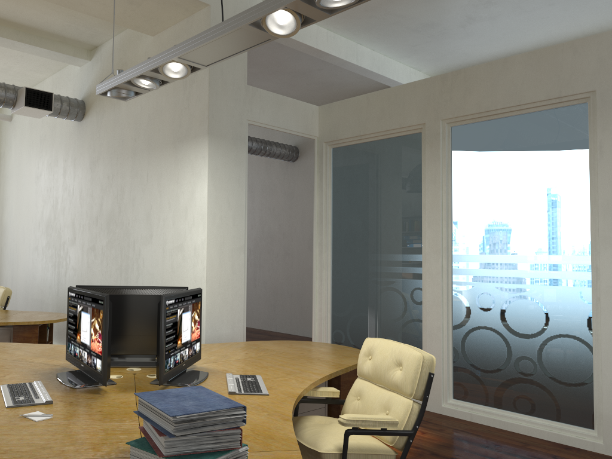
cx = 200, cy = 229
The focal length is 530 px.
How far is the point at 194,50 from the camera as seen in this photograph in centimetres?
355

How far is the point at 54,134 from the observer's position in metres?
8.49

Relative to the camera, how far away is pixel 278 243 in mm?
10940

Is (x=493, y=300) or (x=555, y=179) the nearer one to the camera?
(x=555, y=179)

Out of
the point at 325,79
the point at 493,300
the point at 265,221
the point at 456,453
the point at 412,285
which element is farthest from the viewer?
the point at 265,221

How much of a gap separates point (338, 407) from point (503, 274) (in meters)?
2.16

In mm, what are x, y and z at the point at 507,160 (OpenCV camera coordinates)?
(2868, -645, 4951)

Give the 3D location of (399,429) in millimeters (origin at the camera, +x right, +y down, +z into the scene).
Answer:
(1088, 1091, 2892)

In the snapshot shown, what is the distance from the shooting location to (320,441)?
9.50 ft

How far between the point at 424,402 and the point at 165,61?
2.73 meters

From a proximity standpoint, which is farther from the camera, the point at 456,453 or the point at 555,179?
the point at 555,179

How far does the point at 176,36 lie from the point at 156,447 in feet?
16.5

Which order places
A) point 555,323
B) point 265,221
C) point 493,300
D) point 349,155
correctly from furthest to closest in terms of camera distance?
point 265,221, point 349,155, point 493,300, point 555,323

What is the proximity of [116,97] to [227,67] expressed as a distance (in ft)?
5.05

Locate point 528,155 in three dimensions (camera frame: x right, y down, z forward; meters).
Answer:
(2.98, -0.68, 4.82)

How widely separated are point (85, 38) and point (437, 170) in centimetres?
479

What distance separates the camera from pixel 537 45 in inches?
281

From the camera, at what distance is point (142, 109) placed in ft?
21.2

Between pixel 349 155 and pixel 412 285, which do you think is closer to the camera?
pixel 412 285

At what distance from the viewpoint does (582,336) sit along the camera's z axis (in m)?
4.43

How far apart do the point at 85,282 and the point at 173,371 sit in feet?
14.8

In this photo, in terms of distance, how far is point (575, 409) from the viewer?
4.45m

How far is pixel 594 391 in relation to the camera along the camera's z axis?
433 centimetres
